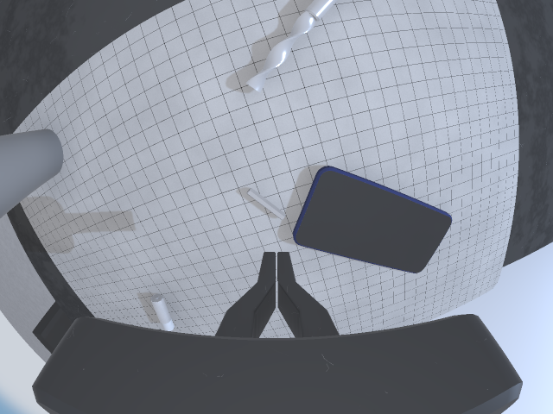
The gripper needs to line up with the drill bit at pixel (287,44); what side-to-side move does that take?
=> 0.7 cm right
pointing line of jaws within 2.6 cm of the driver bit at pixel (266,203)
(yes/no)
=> yes
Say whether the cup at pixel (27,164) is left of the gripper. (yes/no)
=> yes
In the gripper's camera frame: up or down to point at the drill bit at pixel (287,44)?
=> up
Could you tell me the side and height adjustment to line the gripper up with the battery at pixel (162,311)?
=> 12.2 cm left, then 11.2 cm down
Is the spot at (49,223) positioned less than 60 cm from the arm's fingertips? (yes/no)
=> yes
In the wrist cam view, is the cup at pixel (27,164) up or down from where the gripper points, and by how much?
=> 6.6 cm up
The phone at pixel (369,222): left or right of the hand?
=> right
